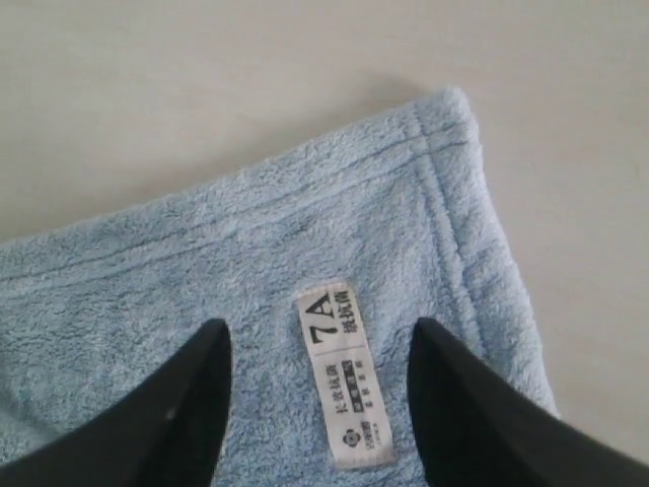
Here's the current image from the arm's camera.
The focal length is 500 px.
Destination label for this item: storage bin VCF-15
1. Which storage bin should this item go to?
It should go to storage bin VCF-15.
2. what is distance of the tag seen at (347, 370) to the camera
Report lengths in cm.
15.8 cm
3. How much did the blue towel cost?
I can't tell the towel's price from the photo.
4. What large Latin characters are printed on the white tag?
7A
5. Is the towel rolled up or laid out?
Laid out
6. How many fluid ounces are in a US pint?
There are 16 US fluid ounces in a US pint.
